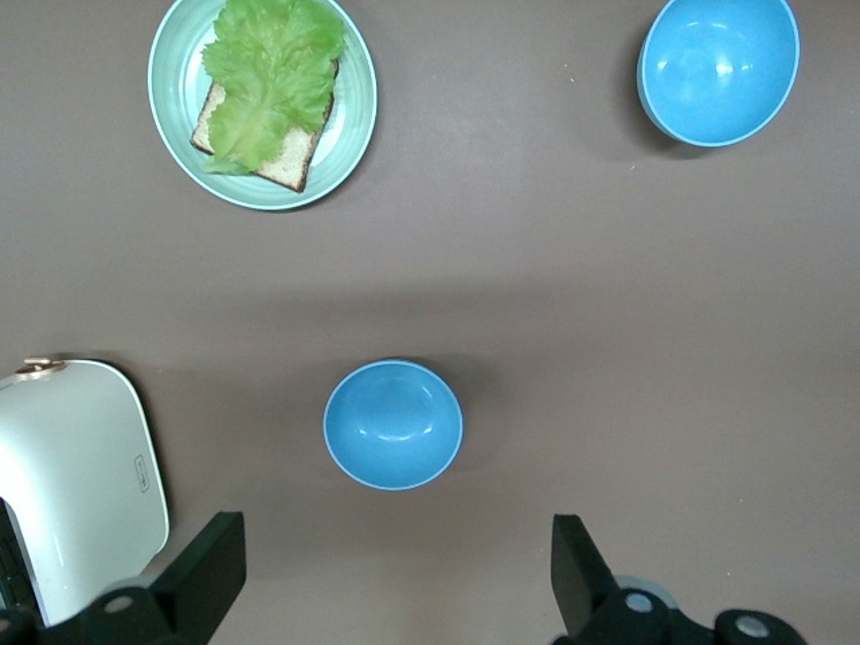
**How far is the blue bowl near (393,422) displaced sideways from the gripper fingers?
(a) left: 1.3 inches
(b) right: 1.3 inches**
a

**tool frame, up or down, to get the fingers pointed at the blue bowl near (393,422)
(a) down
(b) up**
a

